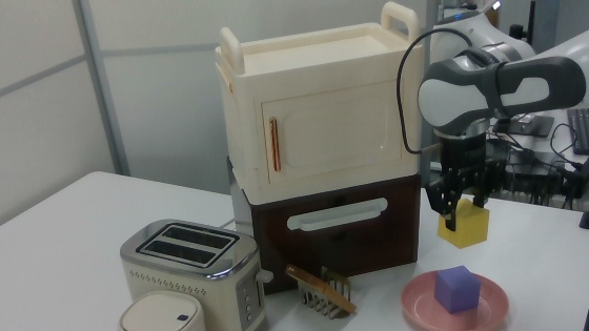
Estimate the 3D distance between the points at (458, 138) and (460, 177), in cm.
7.4
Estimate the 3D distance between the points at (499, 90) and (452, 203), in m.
0.32
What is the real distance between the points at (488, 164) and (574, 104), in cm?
36.4
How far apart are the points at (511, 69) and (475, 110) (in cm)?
7.7
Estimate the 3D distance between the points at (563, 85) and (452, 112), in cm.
16.4
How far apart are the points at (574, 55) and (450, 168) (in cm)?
35.7
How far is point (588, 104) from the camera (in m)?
0.73
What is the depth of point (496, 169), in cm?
110.1
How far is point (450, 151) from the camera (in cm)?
104.1
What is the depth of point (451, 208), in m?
1.10
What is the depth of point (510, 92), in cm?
77.9
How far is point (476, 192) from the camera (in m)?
1.13
